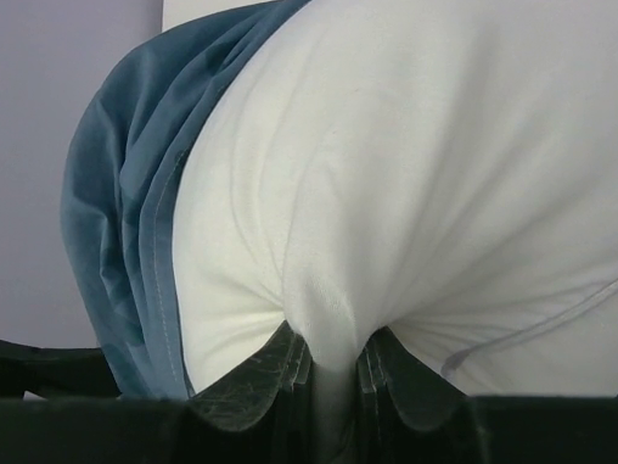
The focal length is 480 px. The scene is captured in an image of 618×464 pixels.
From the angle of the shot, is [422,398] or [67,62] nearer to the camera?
[422,398]

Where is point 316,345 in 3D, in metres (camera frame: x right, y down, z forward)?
(0.002, 0.025, 0.106)

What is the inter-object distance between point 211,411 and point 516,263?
11.7cm

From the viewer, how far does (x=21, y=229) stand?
27.98 inches

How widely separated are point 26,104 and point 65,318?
0.320 meters

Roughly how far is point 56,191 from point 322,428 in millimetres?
756

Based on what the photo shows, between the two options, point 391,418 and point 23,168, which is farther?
point 23,168

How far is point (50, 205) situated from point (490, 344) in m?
0.741

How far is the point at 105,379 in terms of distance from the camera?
0.343 m

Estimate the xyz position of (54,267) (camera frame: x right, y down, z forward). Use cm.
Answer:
(-38.5, 5.4, 74.1)

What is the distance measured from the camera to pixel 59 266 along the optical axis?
2.444ft

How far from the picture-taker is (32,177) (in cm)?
72.2

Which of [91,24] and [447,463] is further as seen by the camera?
[91,24]

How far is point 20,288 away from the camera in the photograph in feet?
2.325

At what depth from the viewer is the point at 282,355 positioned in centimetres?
10.0

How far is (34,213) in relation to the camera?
0.724 metres

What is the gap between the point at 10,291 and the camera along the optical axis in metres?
0.700

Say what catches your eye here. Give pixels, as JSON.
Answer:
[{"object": "white pillow", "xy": [461, 183]}]
